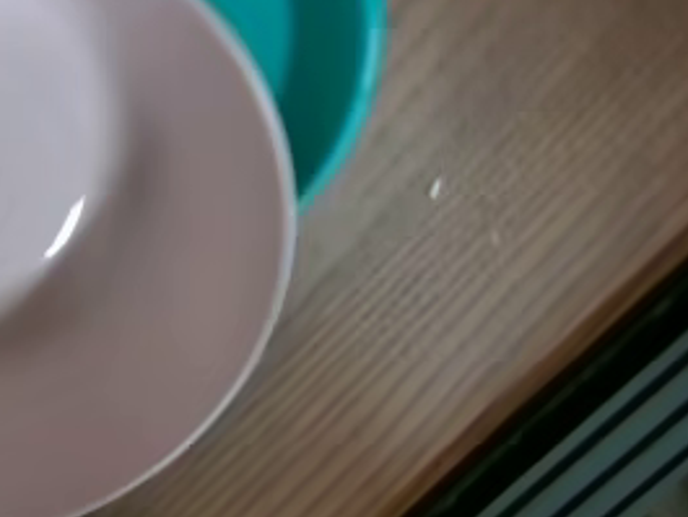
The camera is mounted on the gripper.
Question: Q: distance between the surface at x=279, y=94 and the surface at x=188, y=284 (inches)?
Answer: Just about 1.8 inches.

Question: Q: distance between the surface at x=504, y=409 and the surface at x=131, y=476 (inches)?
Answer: Just about 5.4 inches.

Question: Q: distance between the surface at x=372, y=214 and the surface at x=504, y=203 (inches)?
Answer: Just about 1.5 inches.

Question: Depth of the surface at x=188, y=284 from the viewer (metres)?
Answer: The surface at x=188, y=284 sits about 0.168 metres away.

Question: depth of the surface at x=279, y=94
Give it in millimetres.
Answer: Looks like 185 millimetres.

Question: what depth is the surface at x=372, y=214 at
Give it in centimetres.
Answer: 21.4 centimetres from the camera.

